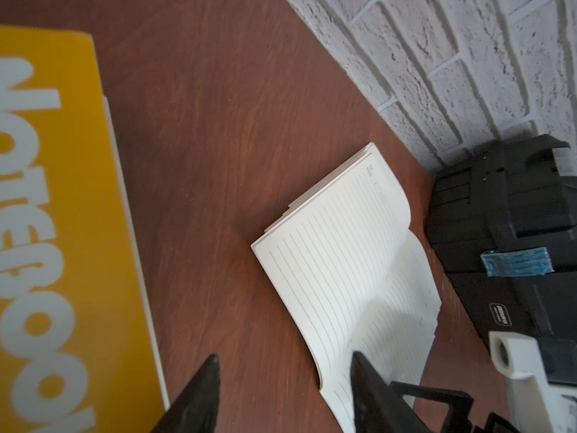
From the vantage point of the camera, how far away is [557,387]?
18.4 cm

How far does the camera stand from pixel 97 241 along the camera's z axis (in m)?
0.095

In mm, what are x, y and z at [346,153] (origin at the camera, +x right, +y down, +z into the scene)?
(74, -74, 310)

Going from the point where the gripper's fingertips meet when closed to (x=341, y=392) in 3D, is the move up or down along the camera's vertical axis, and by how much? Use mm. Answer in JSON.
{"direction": "down", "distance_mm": 98}

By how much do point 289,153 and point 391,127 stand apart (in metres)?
0.296

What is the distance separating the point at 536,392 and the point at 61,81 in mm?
343

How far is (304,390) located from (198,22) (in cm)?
29.8

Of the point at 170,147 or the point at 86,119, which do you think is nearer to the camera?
the point at 86,119

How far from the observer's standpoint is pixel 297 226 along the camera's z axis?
0.711 ft

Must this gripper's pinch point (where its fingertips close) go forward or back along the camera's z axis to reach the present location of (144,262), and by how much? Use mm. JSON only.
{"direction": "forward", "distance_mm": 48}

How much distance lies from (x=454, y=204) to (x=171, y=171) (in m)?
0.432

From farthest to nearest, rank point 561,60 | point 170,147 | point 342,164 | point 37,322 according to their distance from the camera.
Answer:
1. point 561,60
2. point 342,164
3. point 170,147
4. point 37,322

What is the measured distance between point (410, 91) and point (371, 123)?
0.092m

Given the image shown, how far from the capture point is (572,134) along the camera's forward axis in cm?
40.8

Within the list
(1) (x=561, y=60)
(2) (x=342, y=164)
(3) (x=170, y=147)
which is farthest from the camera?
(1) (x=561, y=60)

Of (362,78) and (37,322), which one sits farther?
(362,78)

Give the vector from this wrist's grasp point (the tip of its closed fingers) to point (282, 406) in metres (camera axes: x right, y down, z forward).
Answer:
(-0.004, 0.083, 0.088)

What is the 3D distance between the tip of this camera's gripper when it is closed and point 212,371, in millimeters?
29

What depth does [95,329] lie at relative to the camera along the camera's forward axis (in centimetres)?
9.0

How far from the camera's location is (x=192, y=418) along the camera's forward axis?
6.3 cm

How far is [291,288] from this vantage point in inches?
7.83

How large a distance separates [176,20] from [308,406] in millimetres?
307

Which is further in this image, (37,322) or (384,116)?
(384,116)

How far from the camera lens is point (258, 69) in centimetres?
23.8

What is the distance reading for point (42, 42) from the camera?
0.316 feet

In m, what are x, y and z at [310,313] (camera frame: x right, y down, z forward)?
(0.019, 0.079, 0.210)

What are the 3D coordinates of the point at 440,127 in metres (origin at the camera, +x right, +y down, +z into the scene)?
(0.270, -0.148, 0.437)
